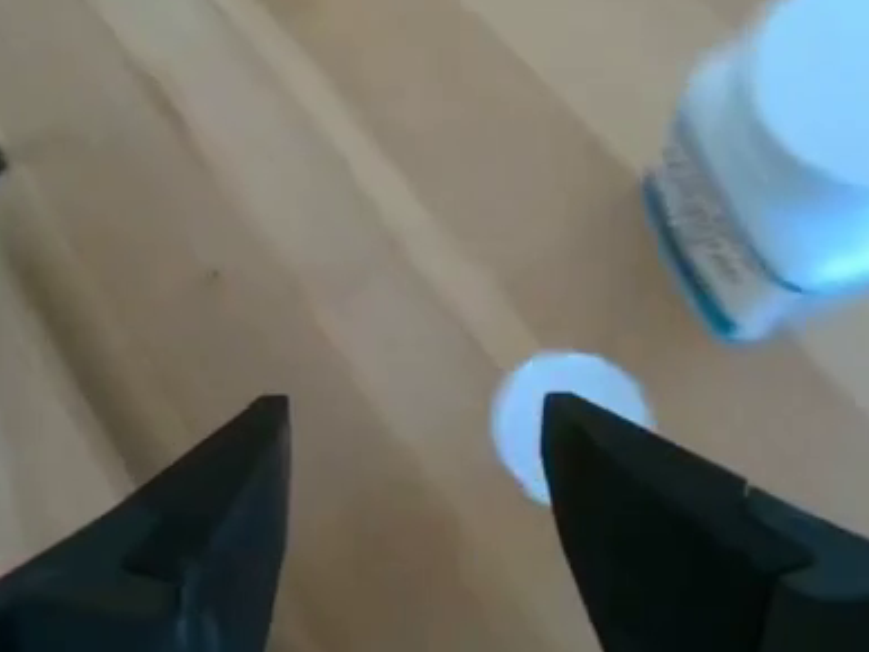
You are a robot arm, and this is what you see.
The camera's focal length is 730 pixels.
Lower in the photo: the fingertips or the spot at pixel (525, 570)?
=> the spot at pixel (525, 570)
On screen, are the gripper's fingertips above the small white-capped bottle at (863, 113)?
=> no
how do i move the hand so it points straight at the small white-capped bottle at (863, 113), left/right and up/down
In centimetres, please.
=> right 6.6 centimeters, then up 4.5 centimeters
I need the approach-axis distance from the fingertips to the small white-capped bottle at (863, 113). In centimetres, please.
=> roughly 1.4 centimeters
